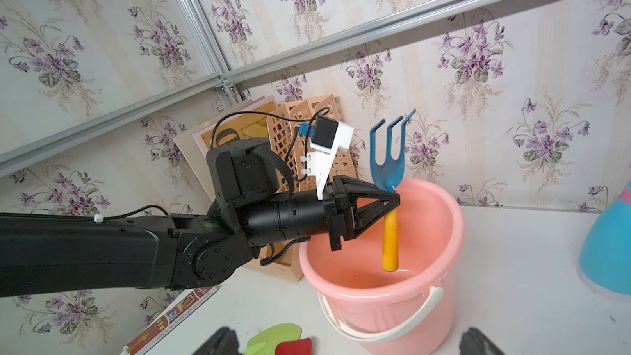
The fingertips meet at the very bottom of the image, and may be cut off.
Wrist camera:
- the blue plastic spray bottle at (625, 247) separation from fingertips: 43.8 centimeters.
